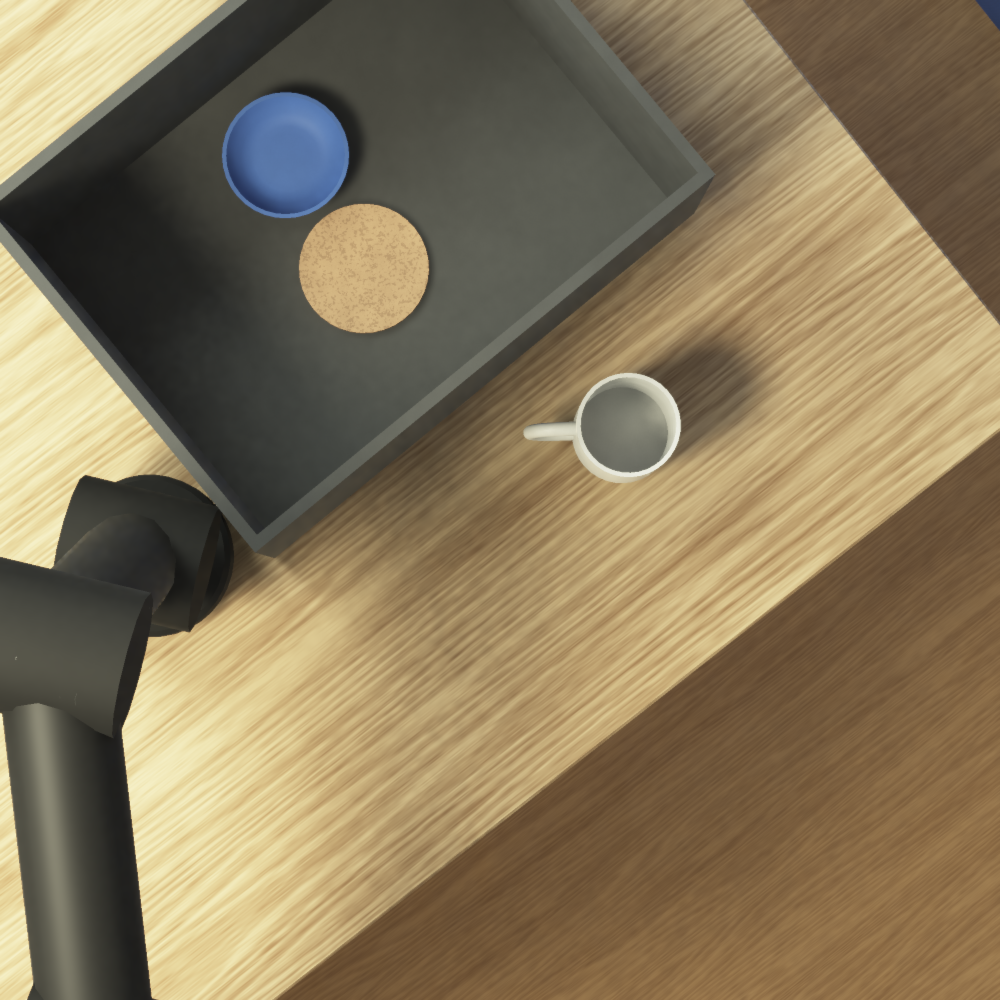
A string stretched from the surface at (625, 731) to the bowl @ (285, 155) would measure 0.9 m.
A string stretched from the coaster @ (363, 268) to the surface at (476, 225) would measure 0.1 m.
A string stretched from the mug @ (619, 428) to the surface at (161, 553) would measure 0.4 m.
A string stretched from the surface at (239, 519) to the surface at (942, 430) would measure 0.5 m.
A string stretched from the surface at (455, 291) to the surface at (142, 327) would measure 0.2 m.
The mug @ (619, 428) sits 1.9 m from the camera.
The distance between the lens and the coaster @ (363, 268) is 1.9 m.
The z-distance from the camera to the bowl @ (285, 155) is 1.9 m.
